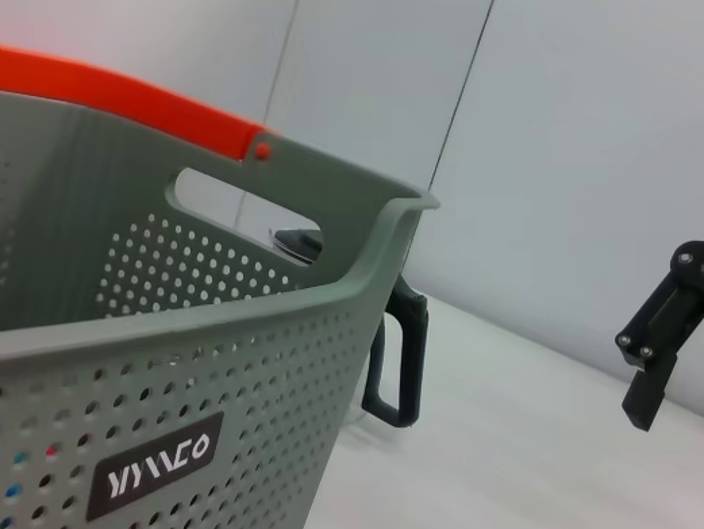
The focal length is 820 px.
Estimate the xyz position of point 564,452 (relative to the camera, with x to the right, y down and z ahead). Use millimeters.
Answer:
(168, 150, 661)

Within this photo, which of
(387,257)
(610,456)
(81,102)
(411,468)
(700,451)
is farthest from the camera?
(700,451)

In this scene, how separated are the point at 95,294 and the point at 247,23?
238 millimetres

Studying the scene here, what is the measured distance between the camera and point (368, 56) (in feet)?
2.52

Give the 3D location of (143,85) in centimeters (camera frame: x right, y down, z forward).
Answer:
(-12.3, -10.5, 48.5)

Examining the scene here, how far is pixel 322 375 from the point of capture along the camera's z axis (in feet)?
1.16

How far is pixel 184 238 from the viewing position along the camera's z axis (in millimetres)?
482

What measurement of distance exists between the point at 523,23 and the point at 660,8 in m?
0.14

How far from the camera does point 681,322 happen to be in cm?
35.5

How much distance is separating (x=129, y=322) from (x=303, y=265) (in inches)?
8.86

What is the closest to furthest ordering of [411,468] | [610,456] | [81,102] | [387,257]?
[387,257], [81,102], [411,468], [610,456]

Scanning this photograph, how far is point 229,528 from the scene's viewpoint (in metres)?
0.33

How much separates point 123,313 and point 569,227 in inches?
22.92

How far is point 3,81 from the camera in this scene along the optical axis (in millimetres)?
445

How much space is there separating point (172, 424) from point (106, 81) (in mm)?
285

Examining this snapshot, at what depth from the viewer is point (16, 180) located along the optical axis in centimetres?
47.1

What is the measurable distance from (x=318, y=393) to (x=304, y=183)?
132 millimetres

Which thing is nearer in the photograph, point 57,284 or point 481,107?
point 57,284

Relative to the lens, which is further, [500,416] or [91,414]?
[500,416]

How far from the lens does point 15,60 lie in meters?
0.45

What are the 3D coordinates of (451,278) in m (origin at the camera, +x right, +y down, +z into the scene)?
(0.122, 0.016, 1.003)

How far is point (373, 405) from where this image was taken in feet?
1.84

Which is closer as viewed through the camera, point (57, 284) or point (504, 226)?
point (57, 284)
